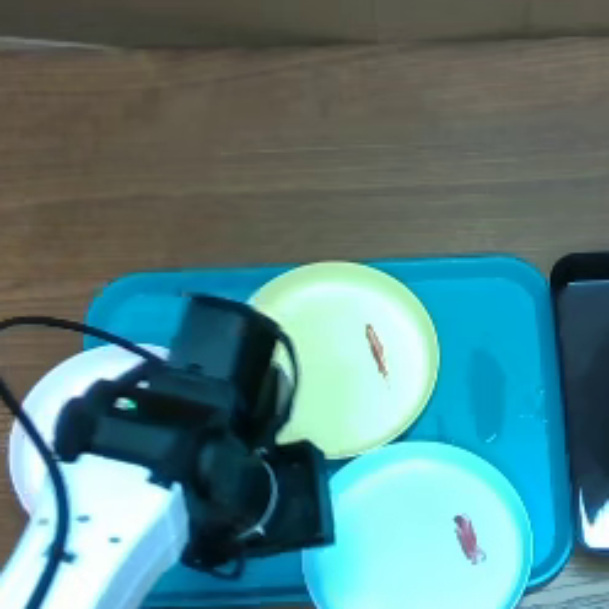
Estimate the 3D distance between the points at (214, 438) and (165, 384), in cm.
7.4
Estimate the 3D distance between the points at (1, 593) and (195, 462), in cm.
11.3
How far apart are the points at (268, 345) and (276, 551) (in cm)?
14.7
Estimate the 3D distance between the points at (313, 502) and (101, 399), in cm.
19.1
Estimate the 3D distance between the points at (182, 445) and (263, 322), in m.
0.131
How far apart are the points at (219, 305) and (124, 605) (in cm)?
18.8
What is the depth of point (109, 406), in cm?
55.7
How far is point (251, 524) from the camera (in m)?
0.690
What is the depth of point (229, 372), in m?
0.623
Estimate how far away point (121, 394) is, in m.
0.564
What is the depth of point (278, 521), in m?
0.717
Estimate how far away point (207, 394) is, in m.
0.617
